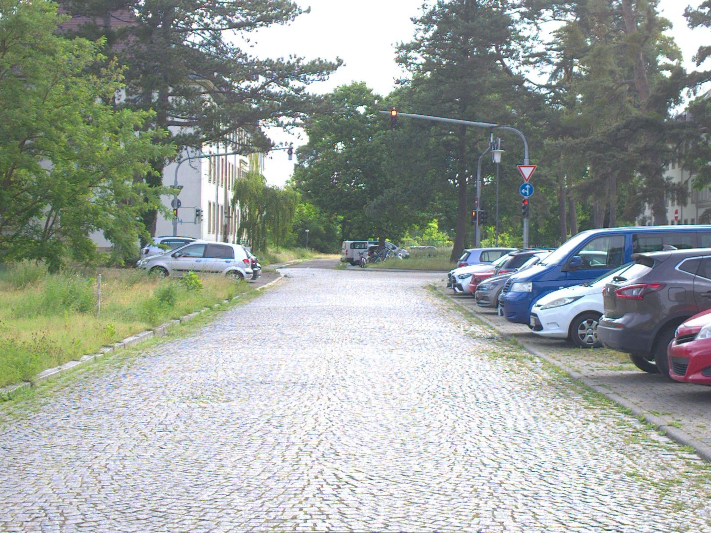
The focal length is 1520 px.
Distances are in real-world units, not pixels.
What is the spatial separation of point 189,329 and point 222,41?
157 feet

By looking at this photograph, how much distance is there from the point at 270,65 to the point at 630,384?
186 feet

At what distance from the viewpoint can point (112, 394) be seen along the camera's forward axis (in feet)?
51.6

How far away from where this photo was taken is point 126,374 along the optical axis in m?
18.6

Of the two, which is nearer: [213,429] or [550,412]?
[213,429]

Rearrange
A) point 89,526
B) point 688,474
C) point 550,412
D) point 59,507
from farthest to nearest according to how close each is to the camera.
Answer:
point 550,412 → point 688,474 → point 59,507 → point 89,526

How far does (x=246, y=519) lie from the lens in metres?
8.50

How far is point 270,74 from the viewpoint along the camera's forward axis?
235 feet

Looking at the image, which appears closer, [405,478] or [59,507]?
[59,507]

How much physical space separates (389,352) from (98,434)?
33.3ft

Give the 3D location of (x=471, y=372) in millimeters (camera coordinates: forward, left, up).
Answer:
(18995, -1447, -1310)

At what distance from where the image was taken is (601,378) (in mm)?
19287

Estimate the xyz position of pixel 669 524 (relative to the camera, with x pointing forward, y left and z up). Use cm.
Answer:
(898, -185, -151)

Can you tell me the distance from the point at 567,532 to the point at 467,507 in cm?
87

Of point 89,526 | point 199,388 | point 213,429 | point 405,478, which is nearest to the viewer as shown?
point 89,526

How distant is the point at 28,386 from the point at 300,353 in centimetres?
659

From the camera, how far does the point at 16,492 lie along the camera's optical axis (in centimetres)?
960

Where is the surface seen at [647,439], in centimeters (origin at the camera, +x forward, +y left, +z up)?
(1322, -253, -149)

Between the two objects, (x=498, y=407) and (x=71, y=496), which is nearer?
(x=71, y=496)

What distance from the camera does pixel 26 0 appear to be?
4795 centimetres

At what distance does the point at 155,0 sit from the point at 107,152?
2123 cm

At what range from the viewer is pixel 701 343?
15811 mm

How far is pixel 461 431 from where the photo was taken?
1283 cm
